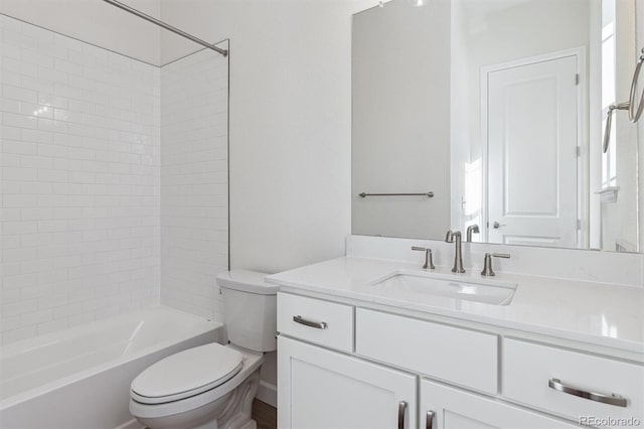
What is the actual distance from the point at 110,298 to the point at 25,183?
861 millimetres

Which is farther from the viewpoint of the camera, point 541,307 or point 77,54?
point 77,54

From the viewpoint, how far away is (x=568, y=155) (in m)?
1.23

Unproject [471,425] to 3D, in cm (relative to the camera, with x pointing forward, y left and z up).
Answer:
(87, -37, -53)

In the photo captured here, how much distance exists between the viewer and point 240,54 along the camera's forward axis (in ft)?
6.94

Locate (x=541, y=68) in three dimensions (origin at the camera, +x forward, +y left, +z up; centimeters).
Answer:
(127, -80, 53)

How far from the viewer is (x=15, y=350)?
6.11 ft

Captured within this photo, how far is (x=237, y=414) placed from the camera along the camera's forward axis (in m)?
1.77

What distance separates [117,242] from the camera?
7.79ft

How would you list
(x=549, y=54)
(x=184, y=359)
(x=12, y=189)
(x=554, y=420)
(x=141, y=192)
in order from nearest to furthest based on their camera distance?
(x=554, y=420) < (x=549, y=54) < (x=184, y=359) < (x=12, y=189) < (x=141, y=192)

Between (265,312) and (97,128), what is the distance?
1.67 metres

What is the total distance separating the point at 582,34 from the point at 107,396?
2436 millimetres

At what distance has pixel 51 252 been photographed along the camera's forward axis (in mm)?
2068

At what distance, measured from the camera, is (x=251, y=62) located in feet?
6.79

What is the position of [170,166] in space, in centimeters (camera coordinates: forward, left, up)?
(254, 110, 35)

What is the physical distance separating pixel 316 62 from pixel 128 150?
150cm

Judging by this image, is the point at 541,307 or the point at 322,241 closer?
the point at 541,307

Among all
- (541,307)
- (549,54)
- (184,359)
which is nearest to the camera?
(541,307)

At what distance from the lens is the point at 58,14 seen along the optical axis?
207 centimetres

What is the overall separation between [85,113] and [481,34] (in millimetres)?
2288

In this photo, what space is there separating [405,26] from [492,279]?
1.18 metres

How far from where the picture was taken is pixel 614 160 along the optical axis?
1167 millimetres

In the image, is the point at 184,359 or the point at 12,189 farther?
the point at 12,189
